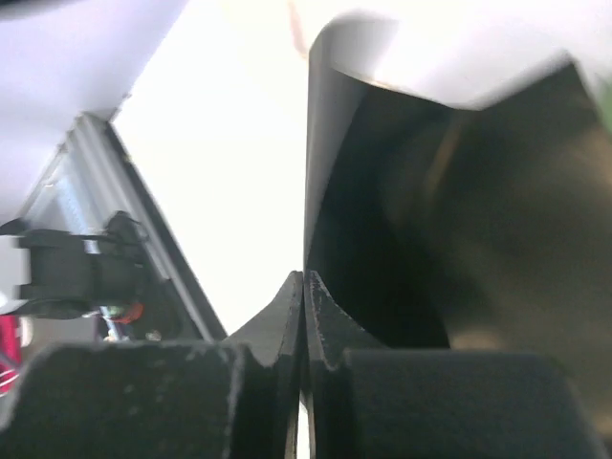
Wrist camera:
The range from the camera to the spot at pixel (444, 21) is 32 centimeters.
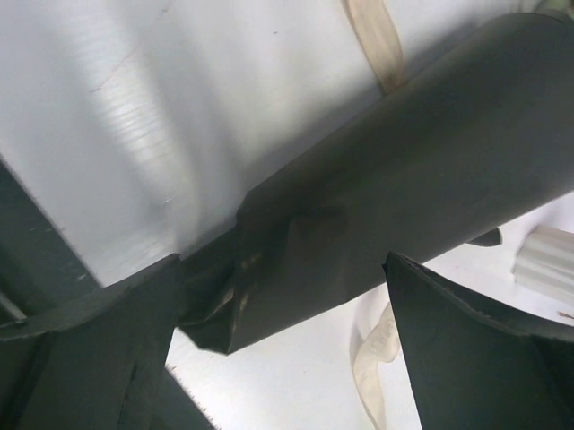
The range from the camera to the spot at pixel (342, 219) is 17 centimeters.
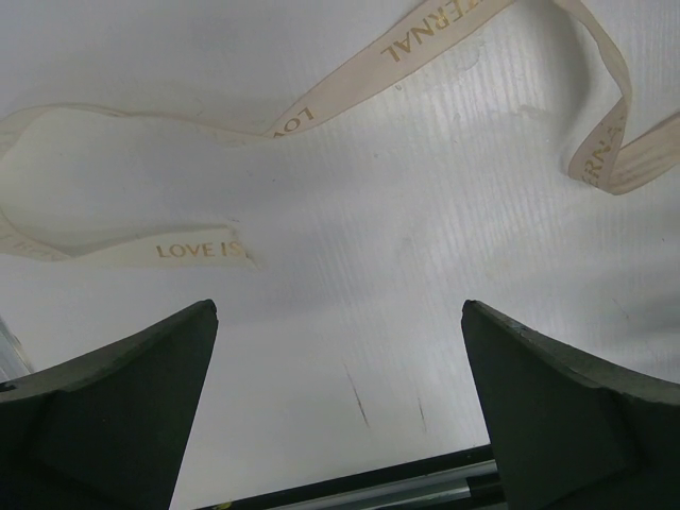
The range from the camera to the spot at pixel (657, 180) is 23 centimeters.
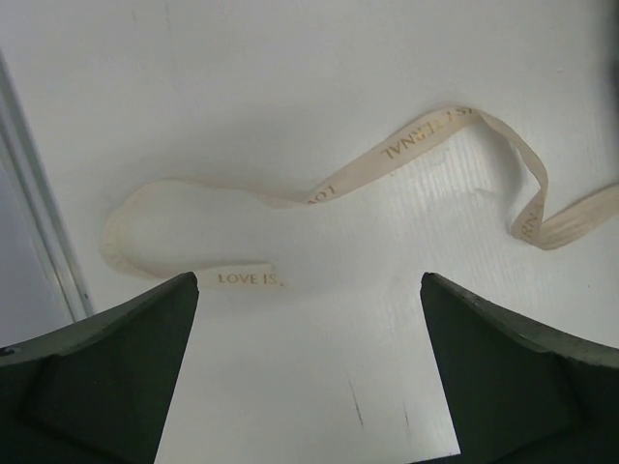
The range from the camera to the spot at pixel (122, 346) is 9 centimeters.
